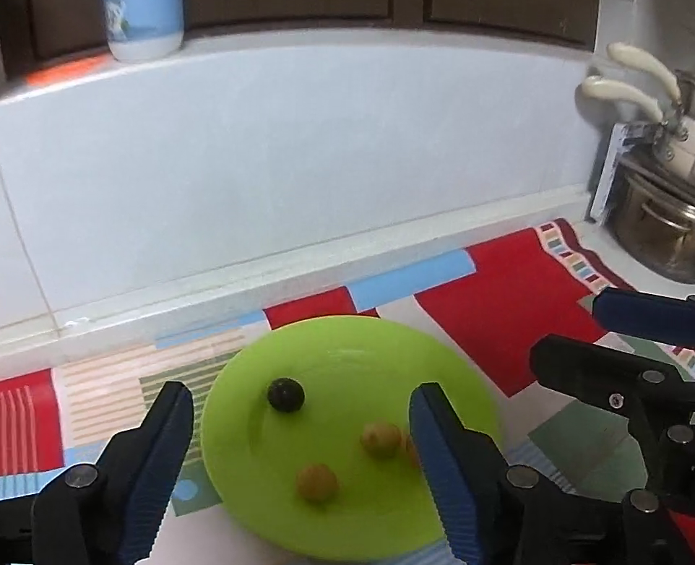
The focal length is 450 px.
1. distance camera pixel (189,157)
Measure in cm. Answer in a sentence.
The distance from the camera to pixel (189,157) is 31.1 centimeters.
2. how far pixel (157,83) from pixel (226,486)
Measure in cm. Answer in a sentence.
The straight-line distance between pixel (157,83) and pixel (226,486) is 27.8 centimeters.
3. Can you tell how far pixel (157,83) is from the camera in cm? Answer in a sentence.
The range from the camera to pixel (157,83) is 26.7 centimeters.
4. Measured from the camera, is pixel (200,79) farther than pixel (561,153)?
Nope
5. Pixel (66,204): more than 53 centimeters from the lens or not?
Nope
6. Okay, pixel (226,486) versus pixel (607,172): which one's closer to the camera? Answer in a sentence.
In the depth comparison of pixel (226,486) and pixel (607,172), the closer one is pixel (226,486).
